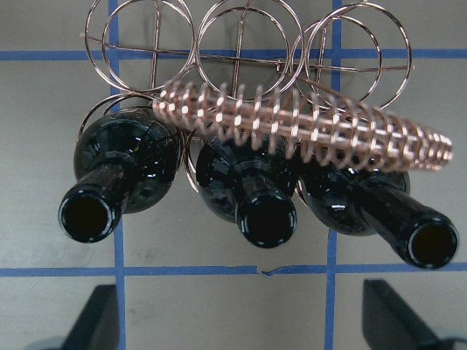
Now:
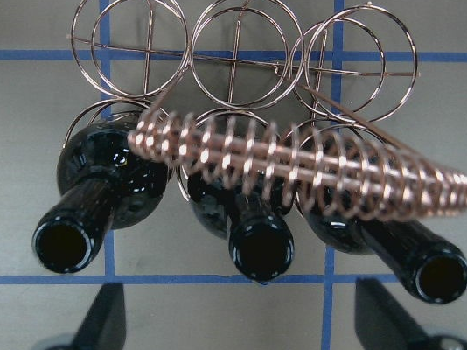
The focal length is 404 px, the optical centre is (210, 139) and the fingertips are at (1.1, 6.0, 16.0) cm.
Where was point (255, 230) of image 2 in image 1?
[261, 200]
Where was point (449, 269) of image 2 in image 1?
[439, 237]
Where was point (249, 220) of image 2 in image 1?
[256, 193]
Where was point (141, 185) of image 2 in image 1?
[152, 171]
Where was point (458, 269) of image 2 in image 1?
[447, 235]
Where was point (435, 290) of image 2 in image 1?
[426, 256]
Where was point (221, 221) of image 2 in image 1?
[229, 204]
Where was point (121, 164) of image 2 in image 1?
[134, 150]
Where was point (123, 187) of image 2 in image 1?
[137, 172]
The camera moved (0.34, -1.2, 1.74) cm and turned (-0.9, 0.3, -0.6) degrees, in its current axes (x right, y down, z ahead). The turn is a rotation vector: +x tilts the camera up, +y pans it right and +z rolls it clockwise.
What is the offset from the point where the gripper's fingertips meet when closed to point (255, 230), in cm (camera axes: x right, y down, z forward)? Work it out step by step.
Same point in image 1: (261, 200)
Lens distortion: small
Corrected for the turn = (261, 200) rotated by (0.9, -0.3, 0.6) degrees = (258, 194)
Parallax in y = 194 - 230 = -36 px
Pixels from centre = 194 - 139 = 55 px
Depth = (focal length * move down - pixels from centre * move ahead) / parallax = (404 * (-1.2) - 55 * 1.74) / (-36) = (-484.8 - 95.7) / (-36) = -580.5 / (-36) = 16.1 cm
Right of the camera = (x - centre x) * depth / focal length = (255 - 210) * 16.1 / 404 = 1.8 cm
Down from the camera = (y - centre y) * depth / focal length = (230 - 139) * 16.1 / 404 = 3.6 cm
Offset = (right, down, depth) - fingertips = (1.8, 3.6, 16.1) - (1.1, 6.0, 16.0) = (0.7, -2.4, 0.1) cm
Would the fingertips close on that exact spot? no
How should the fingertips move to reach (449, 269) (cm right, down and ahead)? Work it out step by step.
Same point in image 1: (439, 237)
Lens distortion: small
Corrected for the turn = (439, 237) rotated by (0.9, -0.3, 0.6) degrees = (434, 232)
Parallax in y = 232 - 269 = -37 px
Pixels from centre = 232 - 139 = 93 px
Depth = (focal length * move down - pixels from centre * move ahead) / parallax = (404 * (-1.2) - 93 * 1.74) / (-37) = (-484.8 - 161.82) / (-37) = -646.62 / (-37) = 17.5 cm
Right of the camera = (x - centre x) * depth / focal length = (449 - 210) * 17.5 / 404 = 10.4 cm
Down from the camera = (y - centre y) * depth / focal length = (269 - 139) * 17.5 / 404 = 5.6 cm
Offset = (right, down, depth) - fingertips = (10.4, 5.6, 17.5) - (1.1, 6.0, 16.0) = (9.3, -0.4, 1.5) cm
Would the fingertips close on that exact spot? no
